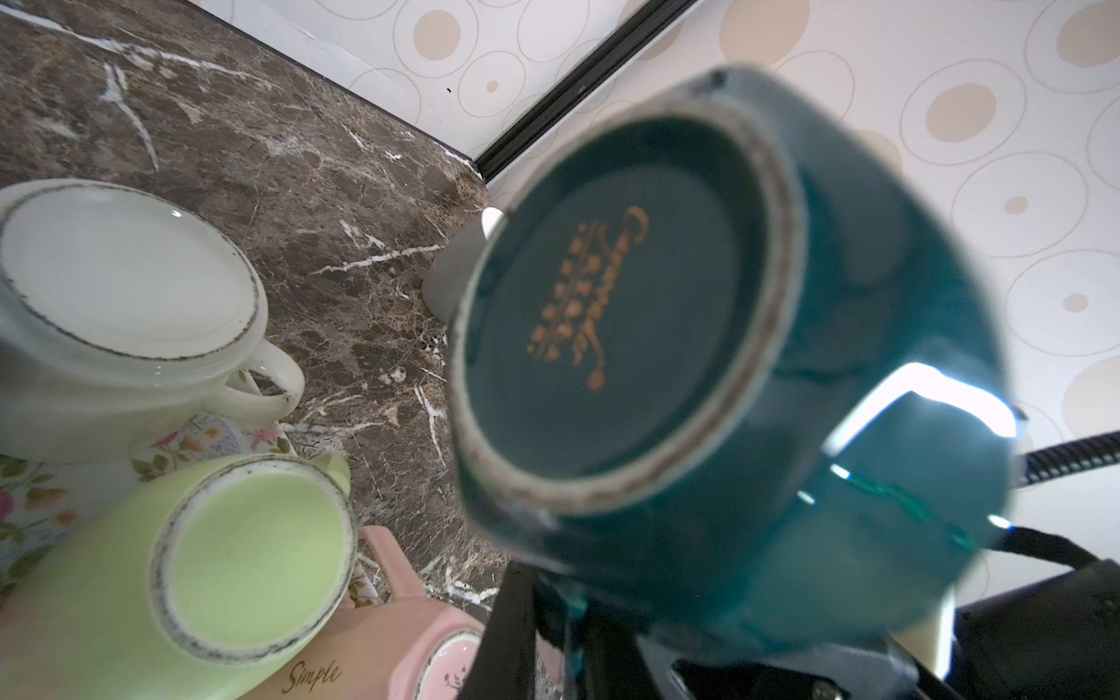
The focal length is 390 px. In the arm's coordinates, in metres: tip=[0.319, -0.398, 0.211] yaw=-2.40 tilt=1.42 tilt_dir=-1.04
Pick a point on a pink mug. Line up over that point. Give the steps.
Pink mug: pixel (398, 650)
Where the gripper would land: (202, 682)
Error right in the image ≈ 0.023 m
Error up in the image ≈ 0.001 m
Image right, in the arm's axes = (cos(yaw), sin(yaw)) = (cos(-2.40), sin(-2.40)) = (-0.737, -0.675)
Image up, in the arm's axes = (-sin(yaw), cos(yaw)) = (0.675, -0.737)
Move = error right * image right + error up * image up = 0.023 * (-0.737, -0.675) + 0.001 * (0.675, -0.737) = (-0.016, -0.016) m
New position = tip + move = (0.319, -0.398) + (-0.016, -0.016) = (0.303, -0.414) m
Length of the move = sqrt((-0.016)^2 + (-0.016)^2) = 0.023 m
Lined up before the move (within 0.02 m)? 0.023 >= 0.02, so no
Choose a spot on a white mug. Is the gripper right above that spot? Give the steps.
White mug: pixel (134, 307)
Where the gripper would land: (202, 682)
Error right in the image ≈ -0.105 m
Error up in the image ≈ 0.075 m
Image right, in the arm's axes = (cos(yaw), sin(yaw)) = (cos(-2.40), sin(-2.40)) = (-0.737, -0.675)
Image up, in the arm's axes = (-sin(yaw), cos(yaw)) = (0.675, -0.737)
Move = error right * image right + error up * image up = -0.105 * (-0.737, -0.675) + 0.075 * (0.675, -0.737) = (0.128, 0.016) m
New position = tip + move = (0.319, -0.398) + (0.128, 0.016) = (0.447, -0.382) m
Length of the move = sqrt(0.128^2 + 0.016^2) = 0.129 m
Lined up (within 0.02 m)? 0.129 >= 0.02, so no
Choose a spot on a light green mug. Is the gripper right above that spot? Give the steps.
Light green mug: pixel (196, 584)
Where the gripper would land: (202, 682)
Error right in the image ≈ -0.047 m
Error up in the image ≈ 0.002 m
Image right, in the arm's axes = (cos(yaw), sin(yaw)) = (cos(-2.40), sin(-2.40)) = (-0.737, -0.675)
Image up, in the arm's axes = (-sin(yaw), cos(yaw)) = (0.675, -0.737)
Move = error right * image right + error up * image up = -0.047 * (-0.737, -0.675) + 0.002 * (0.675, -0.737) = (0.036, 0.030) m
New position = tip + move = (0.319, -0.398) + (0.036, 0.030) = (0.355, -0.368) m
Length of the move = sqrt(0.036^2 + 0.030^2) = 0.047 m
Lined up (within 0.02 m)? 0.047 >= 0.02, so no
